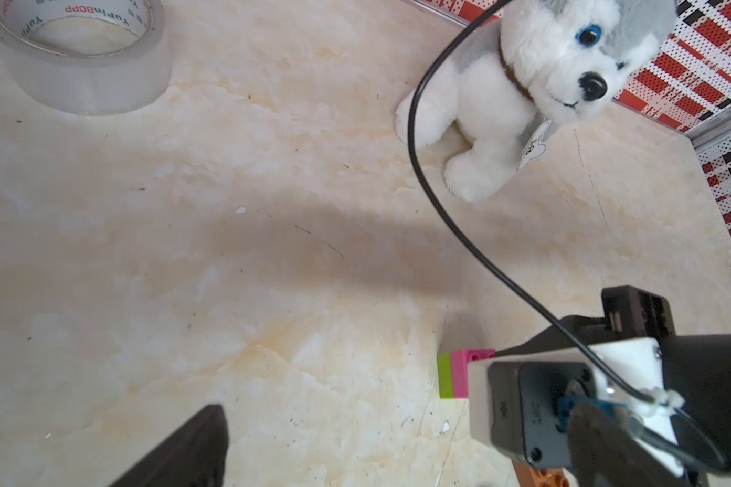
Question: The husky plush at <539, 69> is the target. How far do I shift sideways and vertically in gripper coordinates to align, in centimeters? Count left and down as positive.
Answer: [-10.5, -6.4]

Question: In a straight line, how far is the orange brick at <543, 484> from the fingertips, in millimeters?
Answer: 251

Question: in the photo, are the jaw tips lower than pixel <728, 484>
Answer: no

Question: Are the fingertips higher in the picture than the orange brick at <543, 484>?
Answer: yes

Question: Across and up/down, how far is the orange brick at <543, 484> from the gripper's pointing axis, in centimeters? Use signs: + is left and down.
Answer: [-11.3, 20.3]

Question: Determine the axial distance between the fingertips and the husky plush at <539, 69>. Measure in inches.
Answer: 8.5

